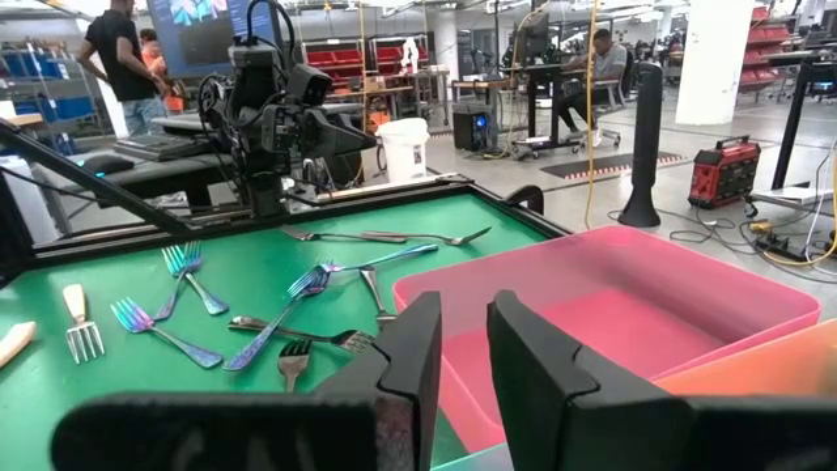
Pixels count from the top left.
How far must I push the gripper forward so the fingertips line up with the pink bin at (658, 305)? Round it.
24cm
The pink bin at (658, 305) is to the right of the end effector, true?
Yes
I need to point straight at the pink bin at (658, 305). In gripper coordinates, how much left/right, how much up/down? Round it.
Right: 20cm, down: 14cm
